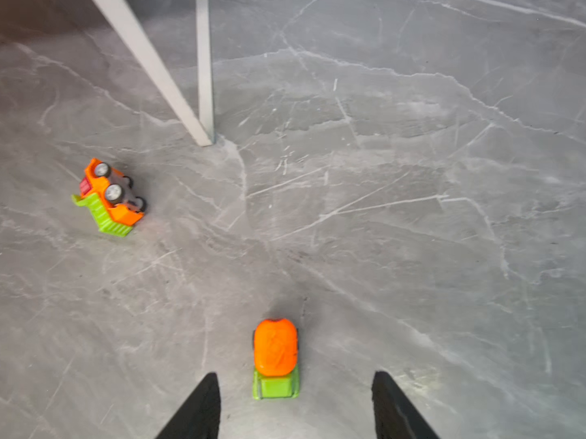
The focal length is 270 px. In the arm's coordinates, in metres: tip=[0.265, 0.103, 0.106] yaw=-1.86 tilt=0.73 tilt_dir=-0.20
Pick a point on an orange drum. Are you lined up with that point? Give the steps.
Orange drum: at (275, 356)
Spot straight below the gripper: (304, 346)
Offset right in the picture ≈ -0.015 m
Offset up in the picture ≈ -0.001 m
Picture right, in the arm's axes = (cos(yaw), sin(yaw)) = (cos(-1.86), sin(-1.86)) = (-0.285, -0.958)
Picture up, in the arm's axes = (-sin(yaw), cos(yaw)) = (0.958, -0.285)
Move = offset right · picture right + offset up · picture up = -0.015 · (-0.285, -0.958) + (-0.001) · (0.958, -0.285) = (0.003, 0.015) m
Target = tip + move = (0.265, 0.103) + (0.003, 0.015) = (0.268, 0.118) m
Length of the move = √(0.003² + 0.015²) = 0.015 m
Lined up (within 0.02 m)? 0.015 < 0.02, so yes
